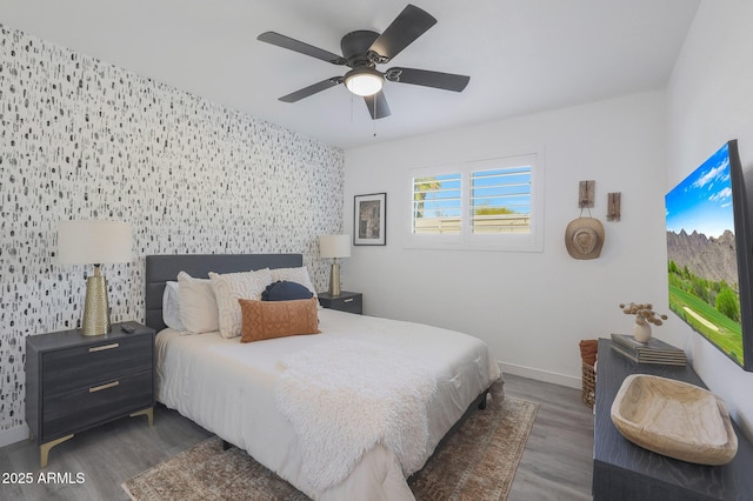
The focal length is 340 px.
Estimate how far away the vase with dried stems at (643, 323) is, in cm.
214.2
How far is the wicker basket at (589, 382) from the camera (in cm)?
278.7
